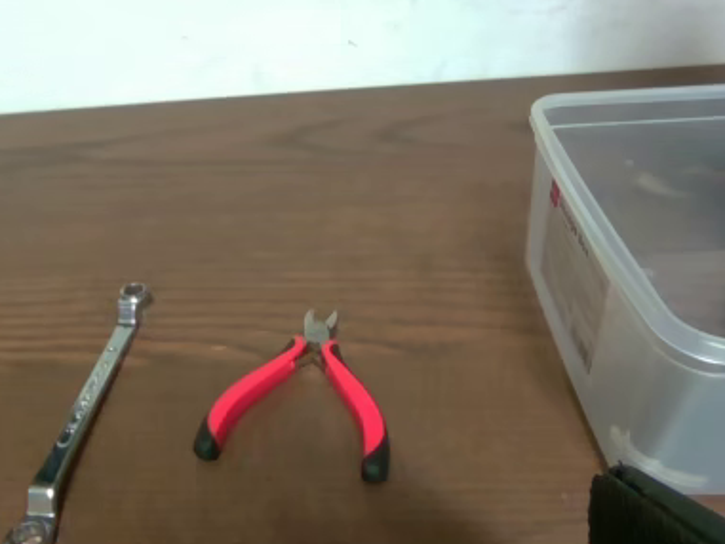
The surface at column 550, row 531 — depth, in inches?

The depth is 9.9in.

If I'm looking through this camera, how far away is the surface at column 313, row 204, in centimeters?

Its depth is about 44.1cm.

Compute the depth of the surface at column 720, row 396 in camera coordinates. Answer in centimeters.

Approximately 21.4cm.

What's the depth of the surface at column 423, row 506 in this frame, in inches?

Roughly 10.2in from the viewpoint.

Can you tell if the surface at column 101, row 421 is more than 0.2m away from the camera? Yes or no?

Yes

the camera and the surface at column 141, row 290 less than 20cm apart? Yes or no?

No

